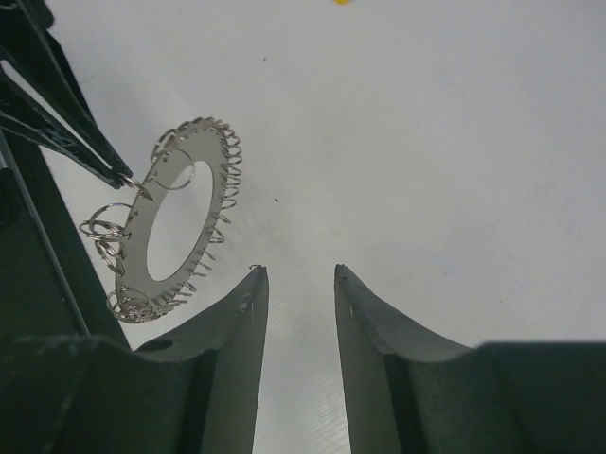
Prompt: Give me the range from the camera to the point at (x=297, y=405).
Response: The point at (x=297, y=405) has a depth from the camera of 336 millimetres.

Prompt: Can you tell how far the point at (x=189, y=242) is from the camera?
Response: The distance between the lens and the point at (x=189, y=242) is 376 millimetres.

Prompt: Checking: how far is the point at (x=222, y=113) from my camera right now?
Response: The point at (x=222, y=113) has a depth from the camera of 416 millimetres.

Prompt: Of the two, the point at (x=310, y=272) and the point at (x=504, y=22), which one is farther back?
Response: Comparing how far the point at (x=310, y=272) and the point at (x=504, y=22) are from the camera, the farther is the point at (x=504, y=22).

Prompt: Tell me the distance between the camera and the point at (x=169, y=41).
Response: In this image, the depth of the point at (x=169, y=41) is roughly 442 millimetres.

Prompt: Depth to the point at (x=383, y=130), please.
Response: The point at (x=383, y=130) is at a depth of 412 millimetres.

